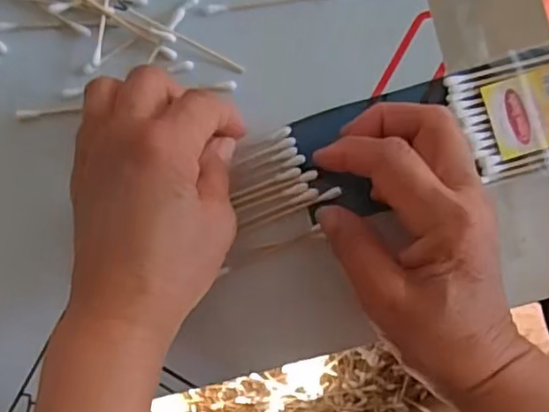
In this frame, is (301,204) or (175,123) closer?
(175,123)

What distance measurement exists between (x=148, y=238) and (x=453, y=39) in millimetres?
195

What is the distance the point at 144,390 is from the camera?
0.818 ft

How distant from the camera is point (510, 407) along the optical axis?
0.254 meters

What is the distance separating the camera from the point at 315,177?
1.100ft

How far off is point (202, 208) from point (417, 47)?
0.152 meters

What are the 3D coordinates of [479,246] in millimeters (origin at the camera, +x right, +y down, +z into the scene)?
(84, 16, 258)

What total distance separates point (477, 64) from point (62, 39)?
22.4 cm

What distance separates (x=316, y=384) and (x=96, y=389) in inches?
19.11

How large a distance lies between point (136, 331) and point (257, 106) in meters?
0.142

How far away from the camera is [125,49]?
1.130 feet

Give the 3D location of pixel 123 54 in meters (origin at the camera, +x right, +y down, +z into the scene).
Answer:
(-0.082, -0.082, 0.344)

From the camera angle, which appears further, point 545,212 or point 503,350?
point 545,212

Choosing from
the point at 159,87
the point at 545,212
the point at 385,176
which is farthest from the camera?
the point at 545,212

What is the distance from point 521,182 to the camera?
0.332 m

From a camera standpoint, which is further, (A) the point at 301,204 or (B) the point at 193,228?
(A) the point at 301,204

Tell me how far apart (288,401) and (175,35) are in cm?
48.3

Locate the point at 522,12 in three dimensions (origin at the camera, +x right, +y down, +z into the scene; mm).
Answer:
(129, -100, 334)

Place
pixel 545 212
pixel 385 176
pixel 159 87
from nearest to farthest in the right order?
pixel 385 176 < pixel 159 87 < pixel 545 212

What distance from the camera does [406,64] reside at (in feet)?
1.107

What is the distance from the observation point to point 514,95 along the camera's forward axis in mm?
328

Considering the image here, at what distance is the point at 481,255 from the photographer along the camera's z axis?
0.849ft

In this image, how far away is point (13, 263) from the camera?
0.364 metres
